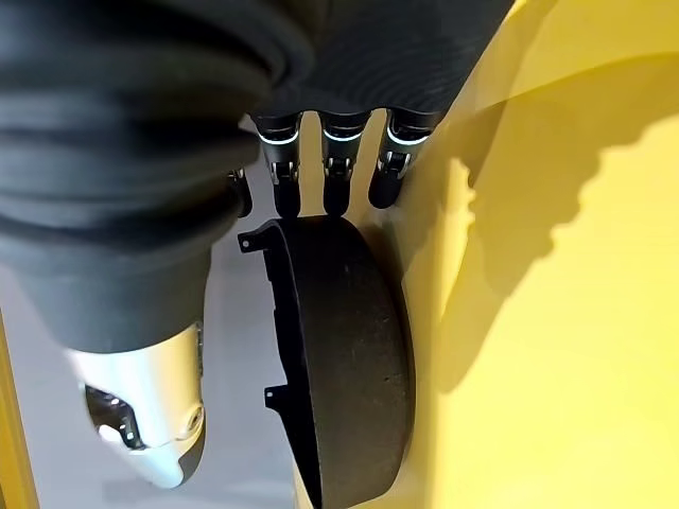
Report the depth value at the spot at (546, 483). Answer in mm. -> Maybe 119 millimetres.
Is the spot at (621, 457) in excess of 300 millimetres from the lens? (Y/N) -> N
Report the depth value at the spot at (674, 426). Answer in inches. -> About 4 inches from the camera.
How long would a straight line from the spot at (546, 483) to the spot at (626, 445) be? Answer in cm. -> roughly 3 centimetres
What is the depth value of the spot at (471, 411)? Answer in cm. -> I'd estimate 14 centimetres.
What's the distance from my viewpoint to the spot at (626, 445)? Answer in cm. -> 10 centimetres or so.
